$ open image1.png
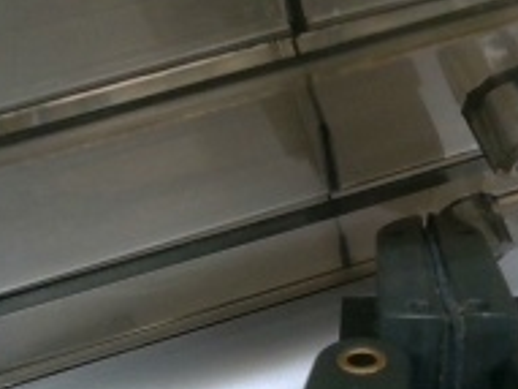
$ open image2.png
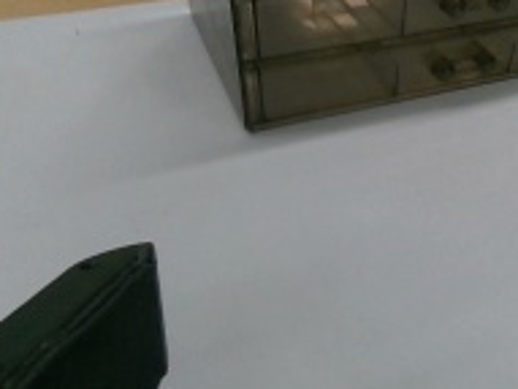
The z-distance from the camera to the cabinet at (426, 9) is 279 millimetres.
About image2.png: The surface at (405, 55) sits 292 millimetres from the camera.
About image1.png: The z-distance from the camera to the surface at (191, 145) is 71 millimetres.
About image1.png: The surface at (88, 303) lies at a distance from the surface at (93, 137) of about 42 millimetres.
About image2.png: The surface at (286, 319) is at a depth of 218 millimetres.
